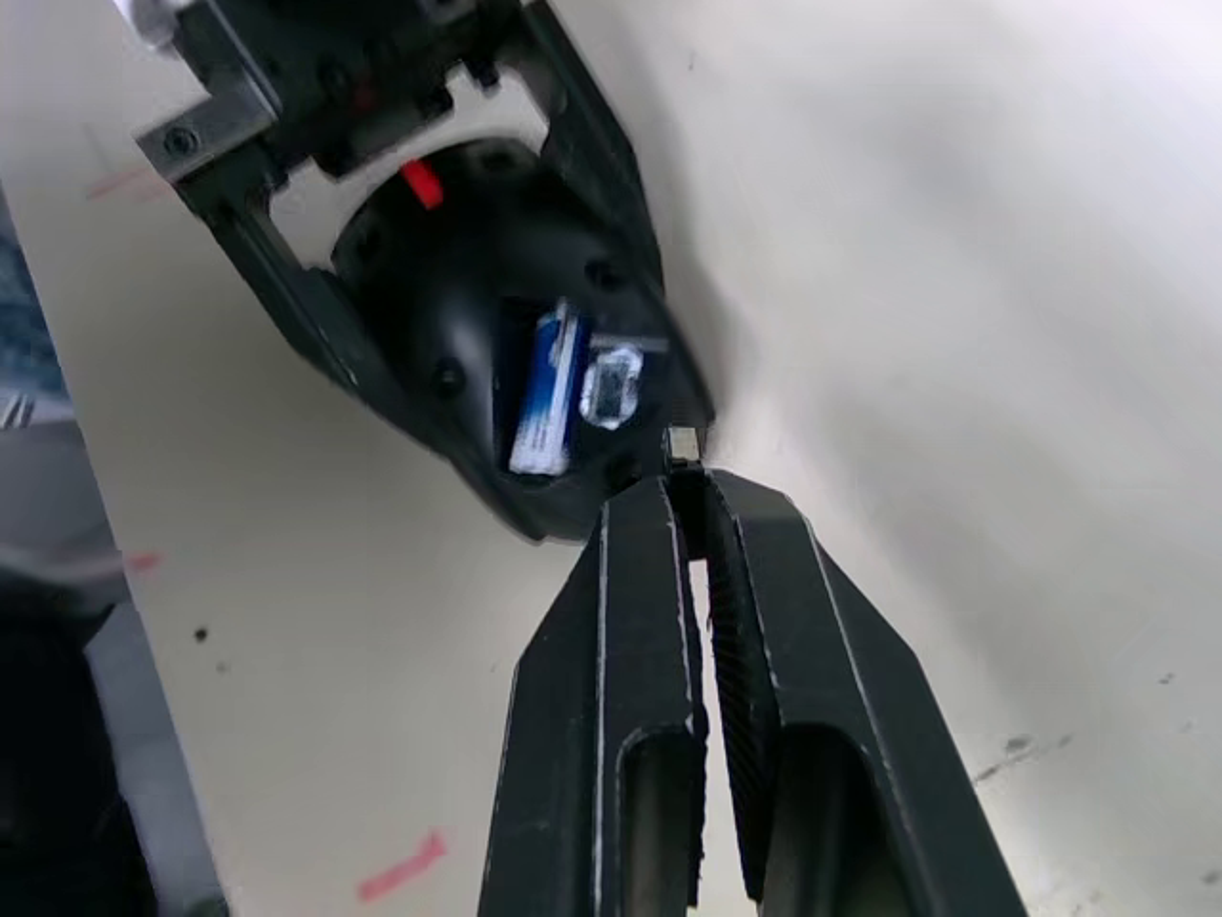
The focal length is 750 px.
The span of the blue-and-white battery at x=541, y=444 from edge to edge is 1.0 centimetres.
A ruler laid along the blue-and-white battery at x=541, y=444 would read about 3.7 centimetres.
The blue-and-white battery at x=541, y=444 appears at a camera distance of 16.3 centimetres.
